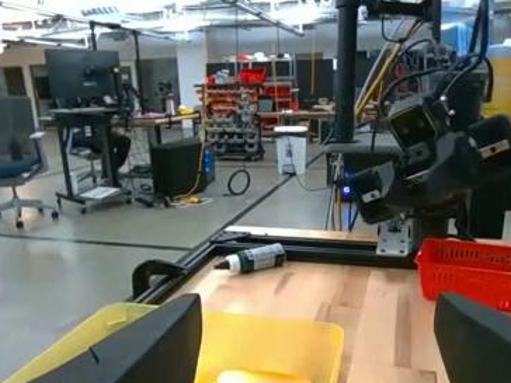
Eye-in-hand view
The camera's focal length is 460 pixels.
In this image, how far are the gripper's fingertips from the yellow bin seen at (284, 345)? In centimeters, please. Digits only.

35.6

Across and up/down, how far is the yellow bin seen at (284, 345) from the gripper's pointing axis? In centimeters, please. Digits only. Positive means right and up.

(-0.8, -20.7)

